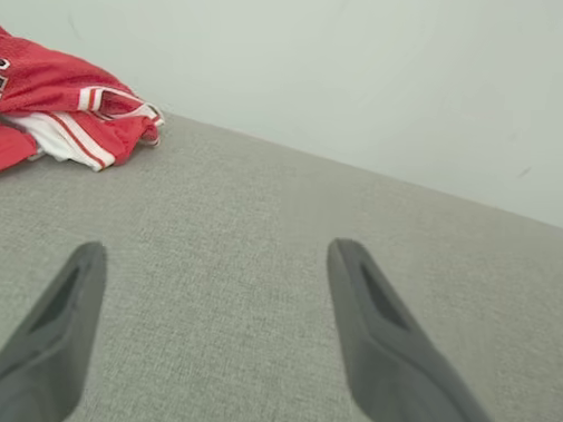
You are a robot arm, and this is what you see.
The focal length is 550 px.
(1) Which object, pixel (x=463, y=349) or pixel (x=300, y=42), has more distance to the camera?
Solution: pixel (x=300, y=42)
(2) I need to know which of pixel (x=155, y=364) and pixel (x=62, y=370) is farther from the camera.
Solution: pixel (x=155, y=364)
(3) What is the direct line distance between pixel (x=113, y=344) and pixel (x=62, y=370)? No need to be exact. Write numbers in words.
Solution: seven inches
